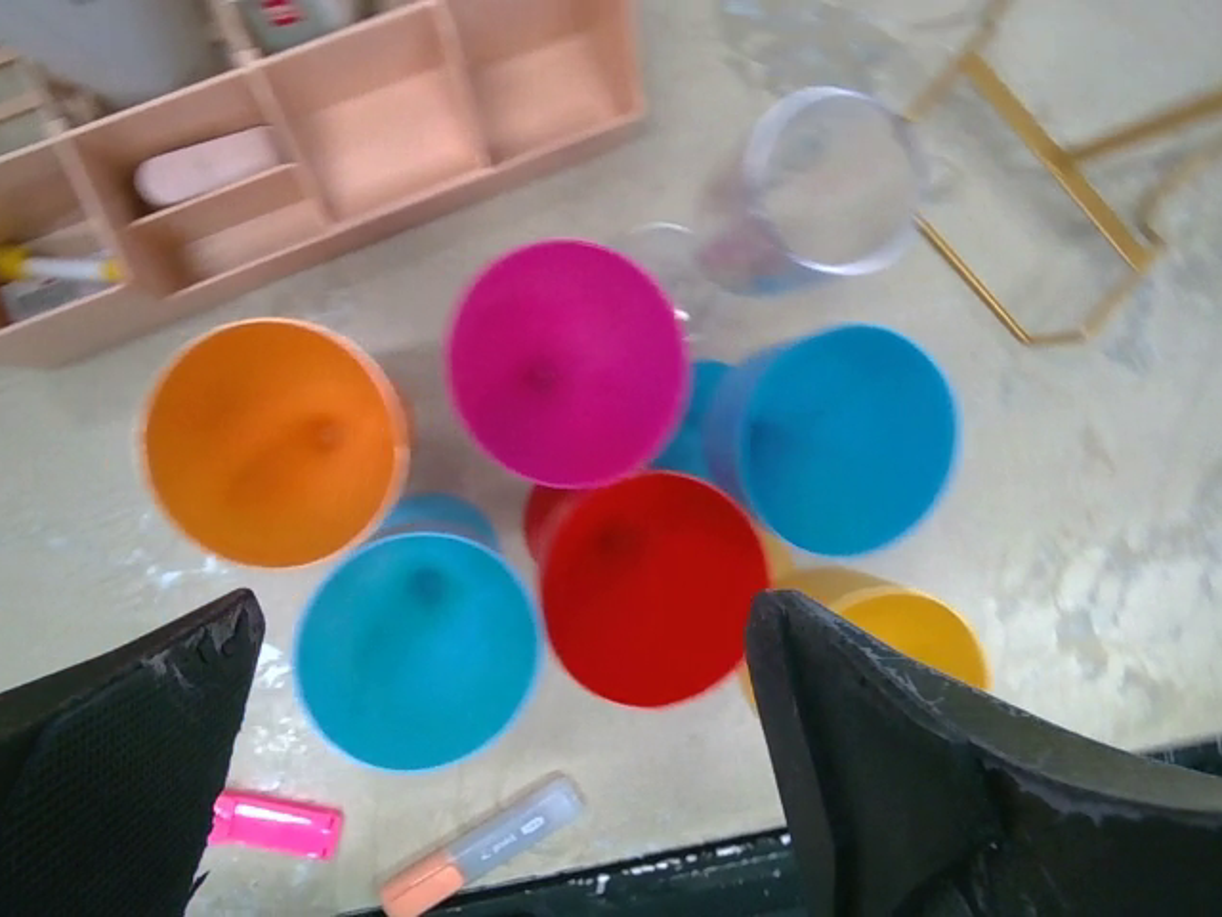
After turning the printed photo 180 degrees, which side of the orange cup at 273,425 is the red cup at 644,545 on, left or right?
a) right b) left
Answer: b)
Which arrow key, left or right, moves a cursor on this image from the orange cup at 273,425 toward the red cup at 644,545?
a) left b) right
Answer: b)
